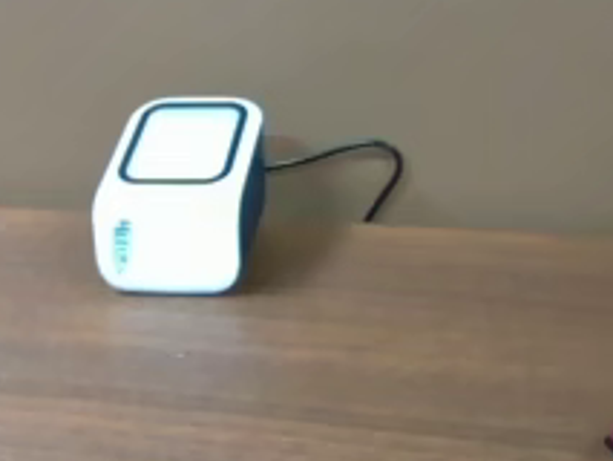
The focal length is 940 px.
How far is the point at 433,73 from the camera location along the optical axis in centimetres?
61.3

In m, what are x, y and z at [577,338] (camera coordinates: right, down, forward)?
(0.146, 0.058, 0.493)

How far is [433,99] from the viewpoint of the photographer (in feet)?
2.04

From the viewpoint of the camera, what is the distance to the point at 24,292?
1.933ft

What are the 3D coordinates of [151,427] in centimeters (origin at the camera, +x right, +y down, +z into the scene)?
(-7.3, 9.4, 44.8)

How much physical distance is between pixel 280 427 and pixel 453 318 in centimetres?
13.2

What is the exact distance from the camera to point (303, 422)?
0.44m

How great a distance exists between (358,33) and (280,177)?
119mm

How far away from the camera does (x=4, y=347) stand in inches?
20.75

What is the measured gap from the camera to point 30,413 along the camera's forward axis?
0.47 metres

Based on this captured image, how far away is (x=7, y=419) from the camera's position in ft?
1.52

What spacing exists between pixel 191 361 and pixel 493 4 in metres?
0.29

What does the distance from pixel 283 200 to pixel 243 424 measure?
259 mm

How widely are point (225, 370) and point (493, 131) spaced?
0.828 ft

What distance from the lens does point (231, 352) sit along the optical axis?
1.660ft

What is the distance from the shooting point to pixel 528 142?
61.5 cm

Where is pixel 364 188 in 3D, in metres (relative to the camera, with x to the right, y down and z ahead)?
(0.042, -0.029, 0.657)
